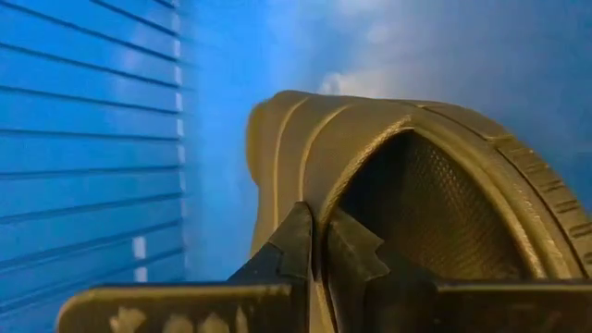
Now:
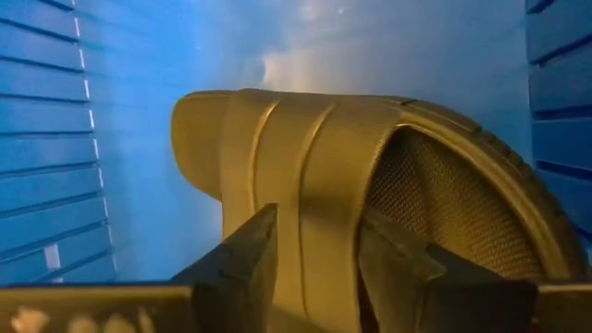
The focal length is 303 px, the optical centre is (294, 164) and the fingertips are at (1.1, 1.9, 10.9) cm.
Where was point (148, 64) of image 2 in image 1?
[233, 80]
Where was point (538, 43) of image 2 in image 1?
out of view
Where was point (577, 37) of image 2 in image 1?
out of view
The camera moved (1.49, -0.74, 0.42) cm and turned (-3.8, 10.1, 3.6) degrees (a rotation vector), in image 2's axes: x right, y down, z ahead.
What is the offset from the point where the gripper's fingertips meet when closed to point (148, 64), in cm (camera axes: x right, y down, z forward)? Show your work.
Match in image 1: (233, 80)
Lens distortion: small
With the camera's turn undone = (233, 80) rotated by (3.8, -10.1, -3.6) degrees = (166, 59)
Parallax in x = 166 - 148 = 18 px
Pixels from centre = 166 - 294 = -128 px
Depth = (focal length * move right - pixels from centre * move ahead) / parallax = (303 * 1.49 - (-128) * 0.42) / 18 = (451.47 - (-53.76)) / 18 = 505.23 / 18 = 28.1 cm
Right of the camera ≈ -13.7 cm
Down from the camera ≈ -9.4 cm
Offset = (right, down, depth) - fingertips = (-13.7, -9.4, 28.1) - (1.1, 1.9, 10.9) = (-14.8, -11.3, 17.2) cm
Is that point where the fingertips would close? no
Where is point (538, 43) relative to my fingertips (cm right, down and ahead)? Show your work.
Match in image 1: out of view, so can't triangulate
Depth ≈ 17.1 cm
Right of the camera ≈ 14.1 cm
Down from the camera ≈ -6.9 cm
Offset = (right, down, depth) - fingertips = (14.1, -6.9, 17.1) - (1.1, 1.9, 10.9) = (13.0, -8.8, 6.2) cm
Is that point where the fingertips would close? no
